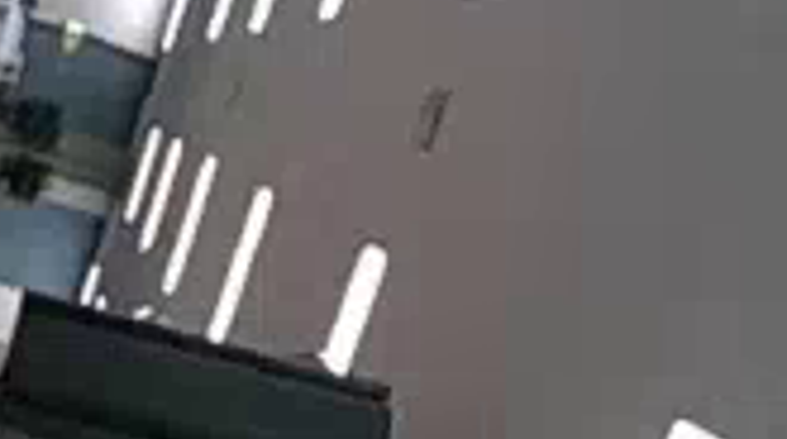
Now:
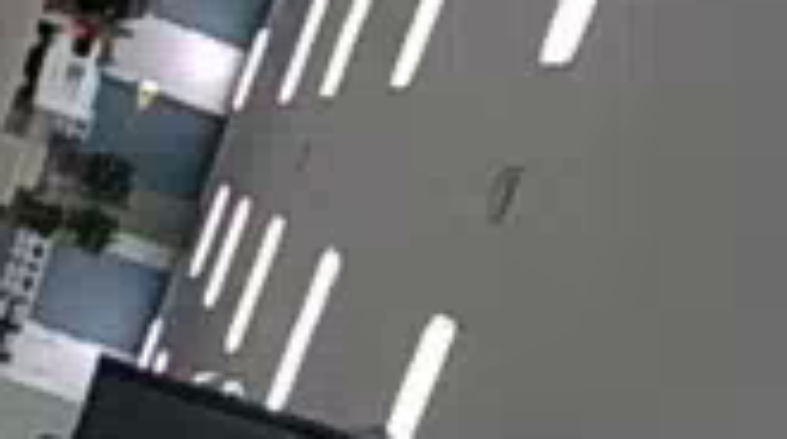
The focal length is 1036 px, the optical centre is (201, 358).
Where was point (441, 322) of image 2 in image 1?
[373, 252]
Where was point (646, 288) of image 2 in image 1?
[569, 209]
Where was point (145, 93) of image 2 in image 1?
[72, 35]
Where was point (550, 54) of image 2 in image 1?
out of view
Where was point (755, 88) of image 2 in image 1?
[671, 6]
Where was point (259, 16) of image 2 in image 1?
out of view
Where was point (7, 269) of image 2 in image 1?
out of view
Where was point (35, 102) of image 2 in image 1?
out of view
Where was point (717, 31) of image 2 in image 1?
out of view
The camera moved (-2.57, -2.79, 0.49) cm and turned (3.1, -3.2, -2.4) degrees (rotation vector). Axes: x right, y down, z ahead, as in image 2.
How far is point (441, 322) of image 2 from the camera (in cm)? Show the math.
Match in image 1: (373, 252)
Lens distortion: small
With the camera's turn undone = (373, 252) rotated by (-3.1, 3.2, 2.4) degrees = (435, 316)
Disparity in x = 435 - 441 = -6 px, too small to triangulate
Depth: about 456.5 cm
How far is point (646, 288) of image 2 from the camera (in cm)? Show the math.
Match in image 1: (569, 209)
Lens distortion: small
With the camera's turn undone = (569, 209) rotated by (-3.1, 3.2, 2.4) degrees = (638, 280)
Disparity in x = 638 - 646 = -8 px, too small to triangulate
Depth: about 306.7 cm
